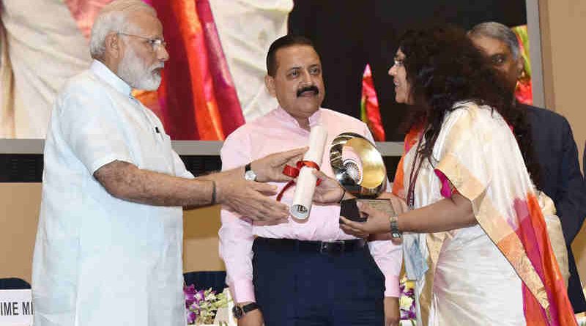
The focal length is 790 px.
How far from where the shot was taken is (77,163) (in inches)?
97.2

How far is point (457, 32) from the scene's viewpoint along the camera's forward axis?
2789 millimetres

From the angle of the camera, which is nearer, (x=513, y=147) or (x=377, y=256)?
(x=513, y=147)

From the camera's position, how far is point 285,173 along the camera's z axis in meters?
2.69

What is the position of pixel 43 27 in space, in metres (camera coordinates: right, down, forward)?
(-1.45, -0.79, 4.58)

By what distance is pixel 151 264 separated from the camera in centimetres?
246

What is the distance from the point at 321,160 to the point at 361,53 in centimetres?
259

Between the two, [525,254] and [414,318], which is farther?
[414,318]

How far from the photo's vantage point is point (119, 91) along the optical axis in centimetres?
267

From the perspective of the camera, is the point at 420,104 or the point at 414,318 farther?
the point at 414,318

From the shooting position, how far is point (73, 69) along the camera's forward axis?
461 centimetres

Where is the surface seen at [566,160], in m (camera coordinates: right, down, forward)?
(1.18, -0.01, 3.40)

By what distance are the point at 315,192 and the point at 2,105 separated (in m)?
2.36

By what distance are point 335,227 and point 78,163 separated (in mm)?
1062

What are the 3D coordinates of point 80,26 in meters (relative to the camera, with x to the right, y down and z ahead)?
(-1.25, -0.80, 4.63)

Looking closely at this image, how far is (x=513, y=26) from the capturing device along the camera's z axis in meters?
5.38

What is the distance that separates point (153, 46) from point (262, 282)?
99 centimetres

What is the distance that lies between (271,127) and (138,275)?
1137 mm

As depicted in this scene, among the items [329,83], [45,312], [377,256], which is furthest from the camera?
[329,83]

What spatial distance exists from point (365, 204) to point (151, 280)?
78cm

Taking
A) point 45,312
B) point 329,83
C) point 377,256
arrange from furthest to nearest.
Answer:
1. point 329,83
2. point 377,256
3. point 45,312

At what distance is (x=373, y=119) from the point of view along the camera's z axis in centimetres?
512

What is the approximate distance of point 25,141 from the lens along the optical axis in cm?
450
